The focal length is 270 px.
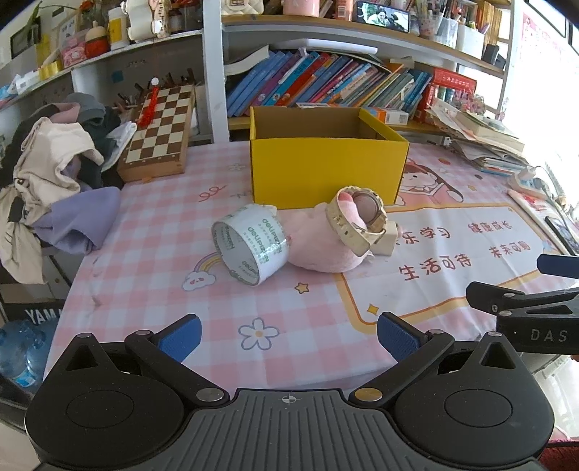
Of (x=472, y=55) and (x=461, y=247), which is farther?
(x=472, y=55)

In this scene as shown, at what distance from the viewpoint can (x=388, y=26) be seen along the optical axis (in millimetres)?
495

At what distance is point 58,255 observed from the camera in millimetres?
835

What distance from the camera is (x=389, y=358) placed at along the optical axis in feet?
0.805

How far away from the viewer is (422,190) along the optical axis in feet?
1.609

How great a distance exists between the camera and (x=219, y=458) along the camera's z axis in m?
0.039

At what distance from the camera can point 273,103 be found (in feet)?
2.211

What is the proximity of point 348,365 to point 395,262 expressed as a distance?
165 mm

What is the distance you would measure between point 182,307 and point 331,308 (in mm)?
167

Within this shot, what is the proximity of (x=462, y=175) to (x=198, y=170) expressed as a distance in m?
0.636

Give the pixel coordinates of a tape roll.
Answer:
(253, 246)

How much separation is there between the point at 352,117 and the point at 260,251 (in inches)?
16.71

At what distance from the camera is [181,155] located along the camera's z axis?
49.2cm

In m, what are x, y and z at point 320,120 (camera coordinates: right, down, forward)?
(0.063, -0.275, 0.525)

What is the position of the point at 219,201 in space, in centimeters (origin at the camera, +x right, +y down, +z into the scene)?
(-12.0, -8.1, 43.9)

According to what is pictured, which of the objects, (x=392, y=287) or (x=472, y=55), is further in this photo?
(x=472, y=55)

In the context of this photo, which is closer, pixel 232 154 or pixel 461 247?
pixel 461 247

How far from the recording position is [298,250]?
29.9 cm
